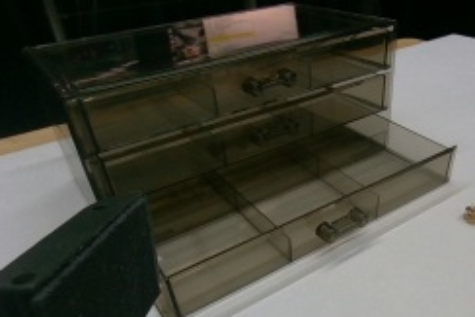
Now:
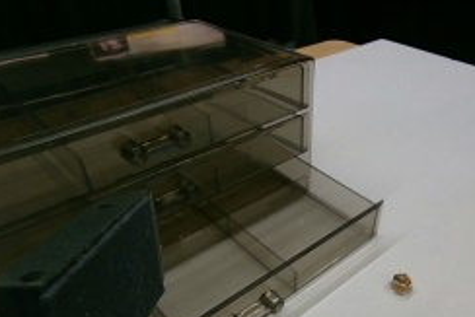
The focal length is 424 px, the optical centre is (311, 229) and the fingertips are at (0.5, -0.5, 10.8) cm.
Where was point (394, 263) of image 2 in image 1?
[466, 200]
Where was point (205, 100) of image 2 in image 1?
[308, 50]
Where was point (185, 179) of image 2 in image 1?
[287, 118]
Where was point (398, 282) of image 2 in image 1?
[469, 212]
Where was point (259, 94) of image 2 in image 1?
[347, 61]
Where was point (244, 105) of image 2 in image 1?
[335, 64]
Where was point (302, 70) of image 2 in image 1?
[387, 38]
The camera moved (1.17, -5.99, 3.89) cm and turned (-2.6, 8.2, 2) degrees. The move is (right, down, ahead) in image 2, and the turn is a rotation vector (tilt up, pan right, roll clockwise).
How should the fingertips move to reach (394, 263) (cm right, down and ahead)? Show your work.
In image 1: (466, 200)
Lens distortion: small
Without the rotation = (466, 200) rotated by (2.6, -8.2, -2) degrees = (399, 178)
Parallax in y = 178 − 263 = -85 px
Pixels from centre = 178 − 229 = -51 px
Depth = (focal length × move down − pixels from centre × move ahead) / parallax = (424 × (-5.99) − (-51) × 3.89) / (-85) = (-2539.76 − (-198.39)) / (-85) = -2341.37 / (-85) = 27.5 cm
Right of the camera = (x − centre x) × depth / focal length = (394 − 311) × 27.5 / 424 = 5.4 cm
Down from the camera = (y − centre y) × depth / focal length = (263 − 229) × 27.5 / 424 = 2.2 cm
From the fingertips = (right, down, depth) − fingertips = (5.4, 2.2, 27.5) − (0.5, -0.5, 10.8) = (4.9, 2.7, 16.7) cm
Would the fingertips close on that exact spot? no
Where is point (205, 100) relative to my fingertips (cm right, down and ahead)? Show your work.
In image 1: (308, 50)
Lens distortion: small
Without the rotation = (308, 50) rotated by (2.6, -8.2, -2) degrees = (239, 26)
Parallax in y = 26 − 100 = -74 px
Pixels from centre = 26 − 229 = -203 px
Depth = (focal length × move down − pixels from centre × move ahead) / parallax = (424 × (-5.99) − (-203) × 3.89) / (-74) = (-2539.76 − (-789.67)) / (-74) = -1750.09 / (-74) = 23.6 cm
Right of the camera = (x − centre x) × depth / focal length = (205 − 311) × 23.6 / 424 = -5.9 cm
Down from the camera = (y − centre y) × depth / focal length = (100 − 229) × 23.6 / 424 = -7.2 cm
From the fingertips = (right, down, depth) − fingertips = (-5.9, -7.2, 23.6) − (0.5, -0.5, 10.8) = (-6.4, -6.7, 12.8) cm
Would the fingertips close on that exact spot? no
